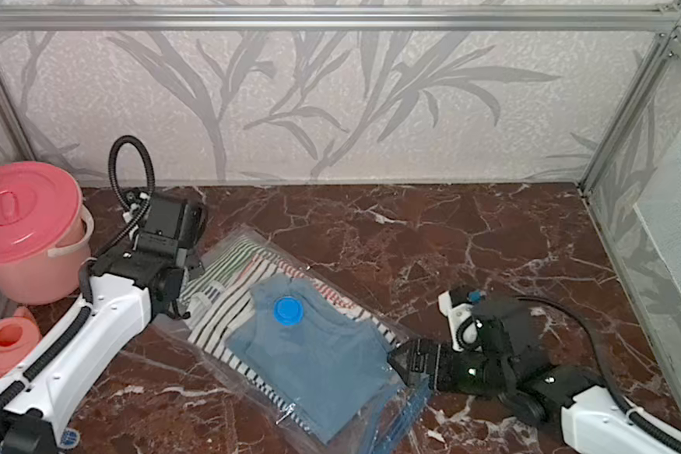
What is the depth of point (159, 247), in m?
0.666
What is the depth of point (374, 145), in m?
1.204
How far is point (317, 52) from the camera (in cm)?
103.6
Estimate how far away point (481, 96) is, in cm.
111.5
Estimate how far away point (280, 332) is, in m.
0.958
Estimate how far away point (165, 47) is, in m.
1.027
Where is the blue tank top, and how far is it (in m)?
(328, 366), 0.918 m
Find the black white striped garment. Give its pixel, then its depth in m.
(209, 318), 0.987 m
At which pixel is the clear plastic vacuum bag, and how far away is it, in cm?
(310, 357), 91.6 cm
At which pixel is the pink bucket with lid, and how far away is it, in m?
(29, 224), 0.915 m
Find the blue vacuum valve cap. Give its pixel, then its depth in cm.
(289, 311), 96.5 cm
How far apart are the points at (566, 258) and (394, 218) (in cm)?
33.9
